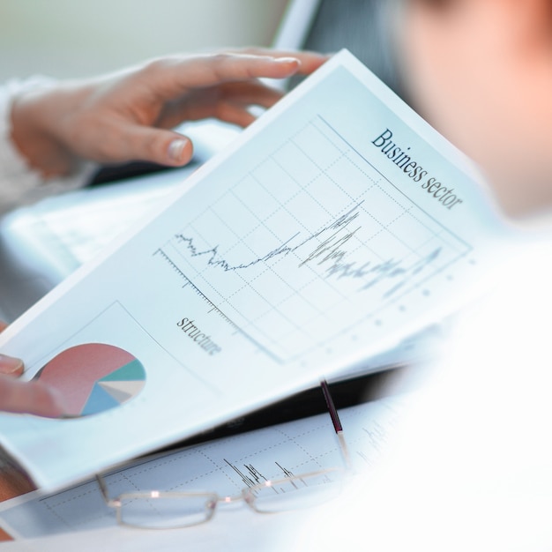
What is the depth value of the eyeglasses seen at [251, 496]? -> approximately 0.593 m
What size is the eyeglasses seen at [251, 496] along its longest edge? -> approximately 0.130 m
